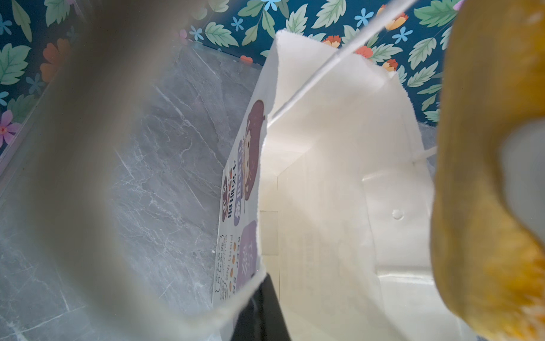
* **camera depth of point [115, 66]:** 38.3 cm
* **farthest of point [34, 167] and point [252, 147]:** Point [34, 167]
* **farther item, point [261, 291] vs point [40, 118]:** Point [40, 118]
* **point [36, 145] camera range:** 31.4 cm
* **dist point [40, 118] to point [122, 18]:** 25.1 cm
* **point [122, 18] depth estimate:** 41.5 cm
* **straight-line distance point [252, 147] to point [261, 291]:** 7.9 cm
